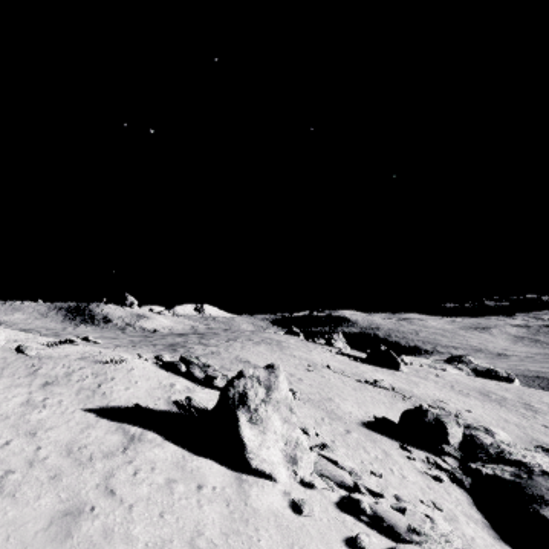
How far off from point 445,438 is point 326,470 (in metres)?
12.1

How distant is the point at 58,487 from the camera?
10.3 meters

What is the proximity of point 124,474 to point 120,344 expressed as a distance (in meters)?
29.0

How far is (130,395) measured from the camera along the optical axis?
16.7 meters

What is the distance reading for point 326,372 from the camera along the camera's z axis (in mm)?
42100

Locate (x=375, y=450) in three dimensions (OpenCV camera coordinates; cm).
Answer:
(438, 786, 2169)

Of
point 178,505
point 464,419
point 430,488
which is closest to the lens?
point 178,505

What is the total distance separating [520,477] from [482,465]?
6.04 ft

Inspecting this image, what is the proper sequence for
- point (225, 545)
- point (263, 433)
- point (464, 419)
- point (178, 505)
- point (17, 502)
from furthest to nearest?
point (464, 419) > point (263, 433) > point (178, 505) > point (225, 545) > point (17, 502)

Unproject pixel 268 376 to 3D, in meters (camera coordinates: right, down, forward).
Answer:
(-0.25, 3.56, 16.52)

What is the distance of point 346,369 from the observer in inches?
1894

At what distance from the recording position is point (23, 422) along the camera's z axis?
41.8ft

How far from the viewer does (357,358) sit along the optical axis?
205 ft

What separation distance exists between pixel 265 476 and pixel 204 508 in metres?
3.04

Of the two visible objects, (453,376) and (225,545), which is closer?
(225,545)

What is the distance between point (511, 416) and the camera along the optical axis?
42.8 meters

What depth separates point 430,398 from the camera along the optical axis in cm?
4299

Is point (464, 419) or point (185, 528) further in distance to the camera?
point (464, 419)

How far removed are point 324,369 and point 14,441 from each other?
113 ft

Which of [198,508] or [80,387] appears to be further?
[80,387]

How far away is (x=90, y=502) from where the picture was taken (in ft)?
33.1

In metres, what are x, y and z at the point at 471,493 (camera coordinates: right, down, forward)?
(8.26, 9.34, 20.97)

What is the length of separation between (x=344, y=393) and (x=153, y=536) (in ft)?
82.7
